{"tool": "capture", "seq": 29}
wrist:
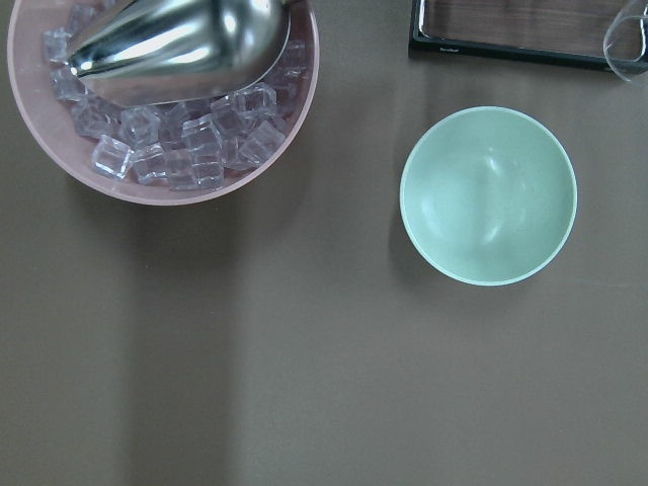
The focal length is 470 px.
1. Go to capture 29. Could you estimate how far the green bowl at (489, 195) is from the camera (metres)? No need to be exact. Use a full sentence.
The green bowl at (489, 195) lies at roughly 0.40 m from the camera.
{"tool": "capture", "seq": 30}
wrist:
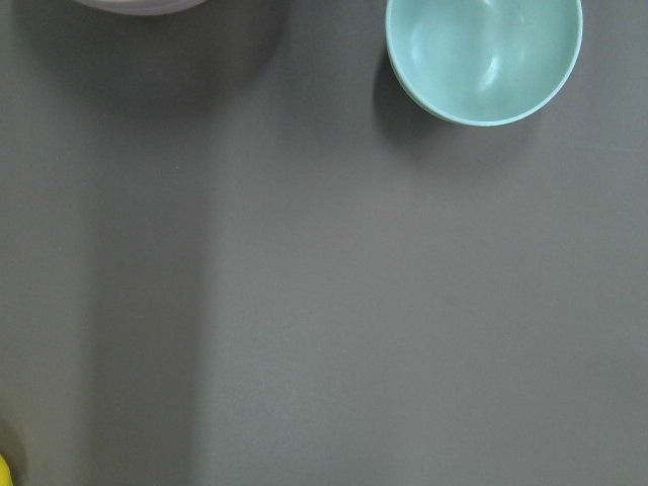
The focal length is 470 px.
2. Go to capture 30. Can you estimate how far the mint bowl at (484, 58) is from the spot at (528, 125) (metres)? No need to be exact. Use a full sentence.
The estimated distance from the mint bowl at (484, 58) to the spot at (528, 125) is 0.06 m.
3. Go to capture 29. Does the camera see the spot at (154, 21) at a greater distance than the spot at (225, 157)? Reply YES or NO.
NO
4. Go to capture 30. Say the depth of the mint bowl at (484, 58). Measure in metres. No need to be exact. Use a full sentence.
Along the camera's viewing axis, the mint bowl at (484, 58) is 0.36 m out.
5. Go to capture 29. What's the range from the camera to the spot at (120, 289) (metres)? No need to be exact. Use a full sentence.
The spot at (120, 289) has a depth from the camera of 0.39 m.
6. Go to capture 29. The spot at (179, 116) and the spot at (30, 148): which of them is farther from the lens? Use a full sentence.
Of the spot at (179, 116) and the spot at (30, 148), the one farther from the camera is the spot at (30, 148).
